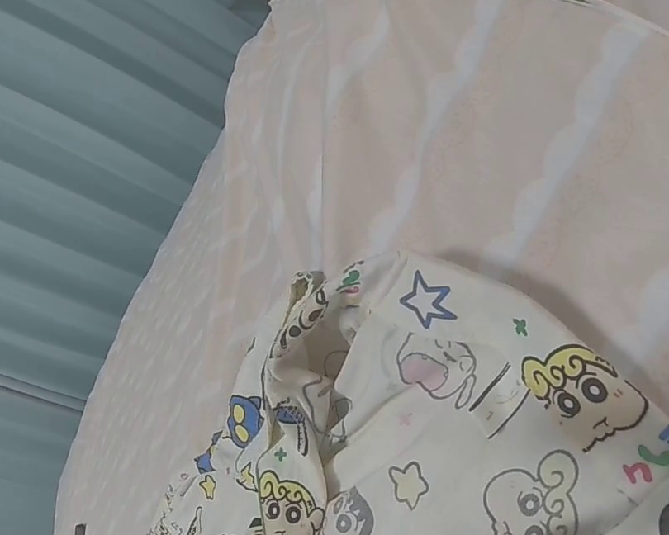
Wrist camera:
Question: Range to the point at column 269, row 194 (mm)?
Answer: Depth: 380 mm.

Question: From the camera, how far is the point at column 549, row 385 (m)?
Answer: The point at column 549, row 385 sits about 0.140 m away.

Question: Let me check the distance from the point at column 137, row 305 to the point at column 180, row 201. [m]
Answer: Looks like 0.474 m.

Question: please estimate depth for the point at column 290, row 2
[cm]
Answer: Roughly 49.9 cm.

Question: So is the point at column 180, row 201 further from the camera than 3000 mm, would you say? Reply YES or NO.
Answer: NO

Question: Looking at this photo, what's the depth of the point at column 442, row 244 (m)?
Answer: Approximately 0.218 m.

